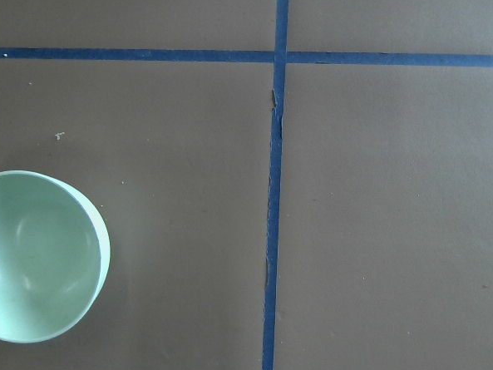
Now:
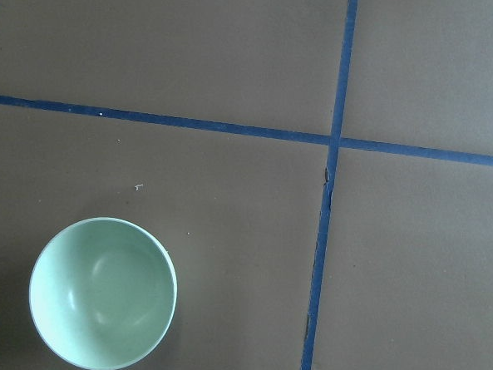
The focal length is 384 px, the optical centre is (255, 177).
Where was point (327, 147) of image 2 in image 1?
[271, 65]
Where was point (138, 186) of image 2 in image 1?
[59, 135]
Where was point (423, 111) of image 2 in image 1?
[382, 8]
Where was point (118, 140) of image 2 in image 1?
[29, 83]
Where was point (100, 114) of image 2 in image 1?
[4, 55]
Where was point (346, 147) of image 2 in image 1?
[294, 63]
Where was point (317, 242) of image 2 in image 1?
[269, 177]
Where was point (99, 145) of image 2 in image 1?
[8, 92]
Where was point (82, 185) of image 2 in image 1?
out of view
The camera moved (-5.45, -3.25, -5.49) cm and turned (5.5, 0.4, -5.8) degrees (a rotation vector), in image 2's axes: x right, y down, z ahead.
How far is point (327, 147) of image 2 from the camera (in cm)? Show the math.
Same point in image 1: (271, 65)
Lens distortion: small
With the camera's turn undone = (271, 65) rotated by (-5.5, -0.4, 5.8) degrees = (277, 106)
Shift in x = 277 - 327 = -50 px
Pixels from centre = 277 - 255 = 22 px
Depth = (focal length × move right - pixels from centre × move ahead) / shift = (384 × (-5.45) - 22 × (-5.49)) / (-50) = (-2092.8 - (-120.78)) / (-50) = -1972.02 / (-50) = 39.4 cm
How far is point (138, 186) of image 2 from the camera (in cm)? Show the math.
Same point in image 1: (59, 135)
Lens distortion: small
With the camera's turn undone = (59, 135) rotated by (-5.5, -0.4, 5.8) degrees = (61, 152)
Shift in x = 61 - 138 = -77 px
Pixels from centre = 61 - 255 = -194 px
Depth = (focal length × move right - pixels from centre × move ahead) / shift = (384 × (-5.45) - (-194) × (-5.49)) / (-77) = (-2092.8 - 1065.06) / (-77) = -3157.86 / (-77) = 41.0 cm
